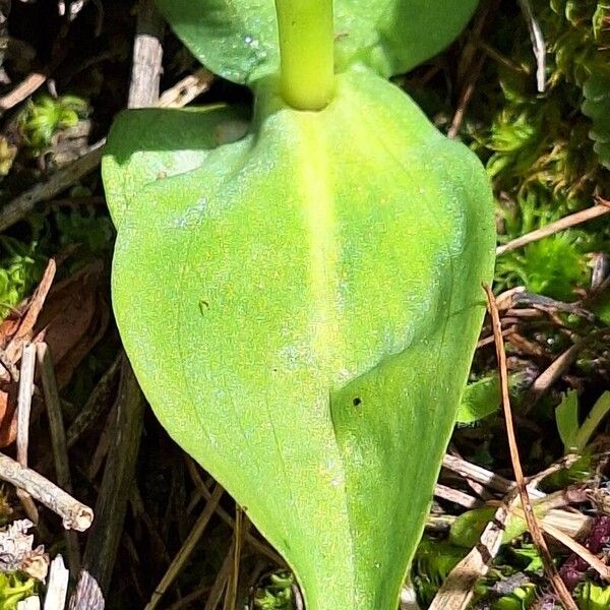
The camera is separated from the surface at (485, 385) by two hundred nine millimetres.
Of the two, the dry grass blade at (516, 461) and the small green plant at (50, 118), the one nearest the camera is the dry grass blade.
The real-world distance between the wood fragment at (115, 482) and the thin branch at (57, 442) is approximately twelve millimetres.
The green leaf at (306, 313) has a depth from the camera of one hundred eighty-five millimetres.
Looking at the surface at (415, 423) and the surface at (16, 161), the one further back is the surface at (16, 161).
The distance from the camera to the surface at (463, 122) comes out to two hundred thirty-two millimetres.
